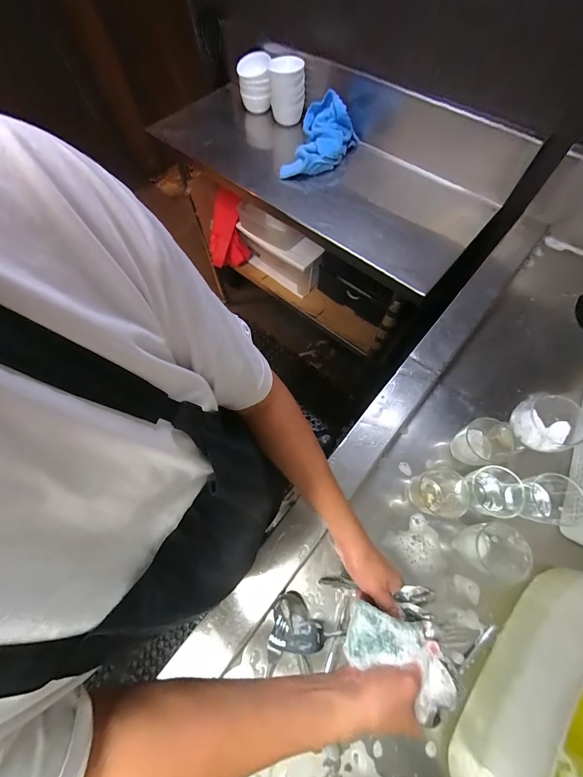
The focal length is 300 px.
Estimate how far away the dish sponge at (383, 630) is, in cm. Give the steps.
Edges: (343, 639), (425, 639)
Physical span ≈ 10.4 cm
Apparent span = 425 − 343 = 82 px
Depth = focal length × physical span / apparent span = 300 × 10.4 / 82 = 38.0 cm
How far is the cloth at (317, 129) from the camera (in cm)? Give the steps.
Edges: (331, 89), (290, 179)
Physical span ≈ 27.7 cm
Apparent span = √((331 − 290)² + (179 − 89)²) = 99 px
Depth = focal length × physical span / apparent span = 300 × 27.7 / 99 = 83.9 cm
